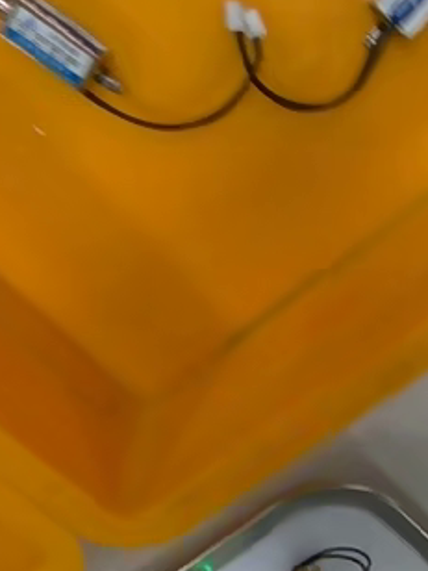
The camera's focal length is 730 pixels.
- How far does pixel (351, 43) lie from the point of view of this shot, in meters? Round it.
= 0.25
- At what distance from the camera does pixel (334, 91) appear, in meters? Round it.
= 0.25
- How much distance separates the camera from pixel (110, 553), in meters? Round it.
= 0.35
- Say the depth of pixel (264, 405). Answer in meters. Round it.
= 0.25
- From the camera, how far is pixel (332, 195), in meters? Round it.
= 0.27
